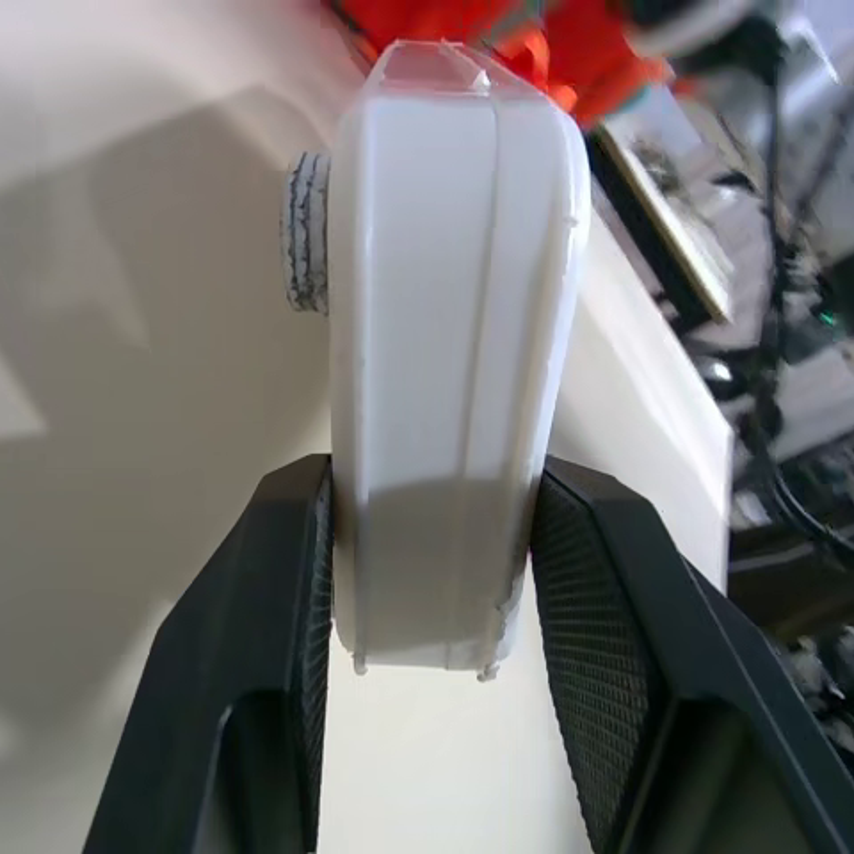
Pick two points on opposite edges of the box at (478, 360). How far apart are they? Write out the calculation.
Actual span ~ 2.7 cm
Edges: (330, 354), (563, 365)
Apparent span = sqrt((563 - 330)**2 + (365 - 354)**2) = 233 px
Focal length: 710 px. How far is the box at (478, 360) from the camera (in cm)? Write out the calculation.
Distance from the camera = focal length * actual span / apparent span = 710 * 2.7 / 233 = 8.2 cm
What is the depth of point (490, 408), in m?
0.082
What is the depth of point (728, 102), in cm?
30.8
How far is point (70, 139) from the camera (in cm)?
15.5
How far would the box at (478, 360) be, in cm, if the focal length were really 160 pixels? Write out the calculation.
Distance from the camera = focal length * actual span / apparent span = 160 * 2.7 / 233 = 1.9 cm
